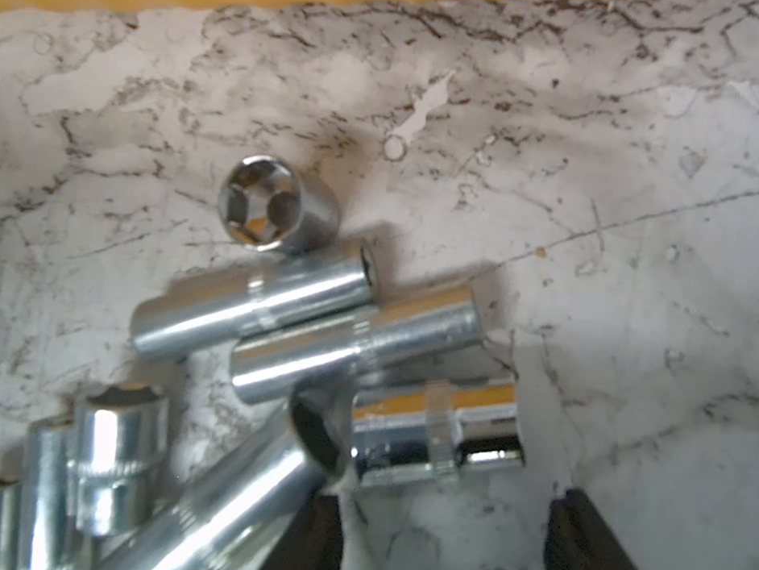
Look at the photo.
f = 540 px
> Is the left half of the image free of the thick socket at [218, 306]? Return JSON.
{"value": "no"}
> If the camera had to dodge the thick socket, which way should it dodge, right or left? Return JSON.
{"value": "right"}
